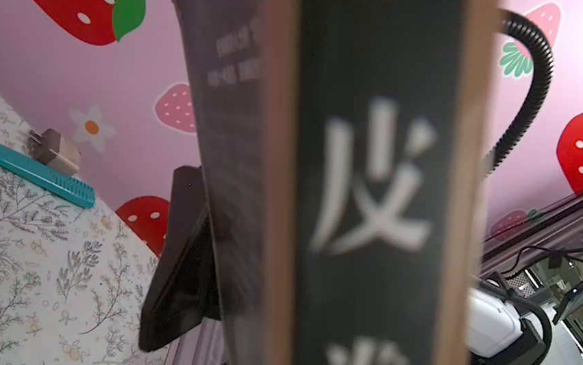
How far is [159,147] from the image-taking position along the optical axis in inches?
27.43

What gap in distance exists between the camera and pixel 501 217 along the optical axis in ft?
2.40

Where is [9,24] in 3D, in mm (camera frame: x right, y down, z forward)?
(-350, -181, 641)

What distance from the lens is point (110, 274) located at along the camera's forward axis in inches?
23.27

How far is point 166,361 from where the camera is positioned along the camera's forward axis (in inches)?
23.00

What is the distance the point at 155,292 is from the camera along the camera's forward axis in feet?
0.49

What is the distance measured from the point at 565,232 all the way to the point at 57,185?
74.1 centimetres

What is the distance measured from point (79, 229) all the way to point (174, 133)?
17.9 centimetres

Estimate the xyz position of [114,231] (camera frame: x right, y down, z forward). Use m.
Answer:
(-0.236, 0.066, 0.645)

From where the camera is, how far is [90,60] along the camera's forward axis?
65.4cm

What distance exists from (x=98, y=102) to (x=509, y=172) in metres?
0.61

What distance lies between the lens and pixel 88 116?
2.238ft

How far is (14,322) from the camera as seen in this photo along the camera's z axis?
17.58 inches

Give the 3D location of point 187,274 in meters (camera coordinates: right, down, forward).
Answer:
(-0.036, 0.031, 0.166)

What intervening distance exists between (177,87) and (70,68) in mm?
137

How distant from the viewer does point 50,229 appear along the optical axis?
551 mm
